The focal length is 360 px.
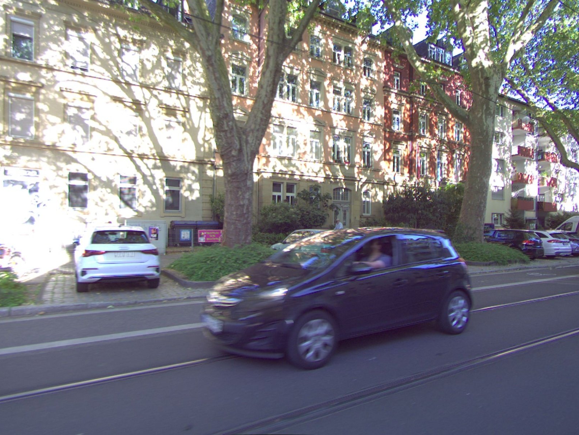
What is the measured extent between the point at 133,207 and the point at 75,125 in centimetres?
488

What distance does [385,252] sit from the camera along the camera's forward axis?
5359 millimetres

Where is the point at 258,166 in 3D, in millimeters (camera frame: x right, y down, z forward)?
(-1949, -3115, 22462)

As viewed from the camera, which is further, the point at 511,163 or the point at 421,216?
the point at 511,163

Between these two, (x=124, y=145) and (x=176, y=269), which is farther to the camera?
(x=124, y=145)

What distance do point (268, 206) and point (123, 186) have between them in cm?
807

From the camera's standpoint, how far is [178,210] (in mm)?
20468

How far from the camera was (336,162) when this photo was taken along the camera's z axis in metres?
26.0

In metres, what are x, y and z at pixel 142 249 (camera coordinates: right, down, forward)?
(-3.25, 0.68, 7.71)

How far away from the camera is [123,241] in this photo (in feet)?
24.6

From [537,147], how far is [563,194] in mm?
8828

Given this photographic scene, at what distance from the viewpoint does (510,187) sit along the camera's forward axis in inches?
1667

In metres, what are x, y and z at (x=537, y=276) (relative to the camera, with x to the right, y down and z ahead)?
(7.50, 1.72, 11.13)

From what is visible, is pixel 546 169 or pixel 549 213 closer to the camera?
pixel 549 213

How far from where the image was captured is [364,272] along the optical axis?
14.5 ft

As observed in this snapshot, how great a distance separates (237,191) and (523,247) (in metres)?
14.8

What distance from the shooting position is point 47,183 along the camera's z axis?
1699cm

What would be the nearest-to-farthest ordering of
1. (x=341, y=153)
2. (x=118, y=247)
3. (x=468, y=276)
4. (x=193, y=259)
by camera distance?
(x=468, y=276) → (x=118, y=247) → (x=193, y=259) → (x=341, y=153)

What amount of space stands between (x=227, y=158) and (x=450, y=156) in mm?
29704

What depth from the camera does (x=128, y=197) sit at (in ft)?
62.8

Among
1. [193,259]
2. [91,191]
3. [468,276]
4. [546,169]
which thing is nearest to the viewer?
[468,276]

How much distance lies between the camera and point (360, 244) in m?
5.77

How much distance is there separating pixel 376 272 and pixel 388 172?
88.2 feet
